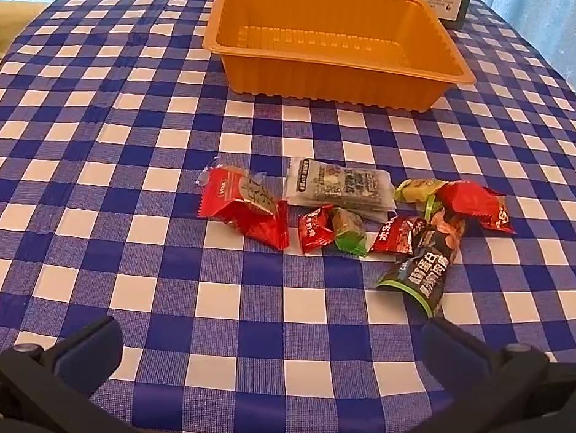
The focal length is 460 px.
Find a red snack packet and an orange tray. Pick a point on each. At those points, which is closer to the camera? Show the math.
Red snack packet: pixel (317, 234), depth ≈ 32.2 cm
Orange tray: pixel (283, 37), depth ≈ 55.8 cm
Depths: 32.2 < 55.8
Closer: red snack packet
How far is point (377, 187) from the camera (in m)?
0.355
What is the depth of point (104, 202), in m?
0.343
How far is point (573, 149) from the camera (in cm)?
47.1
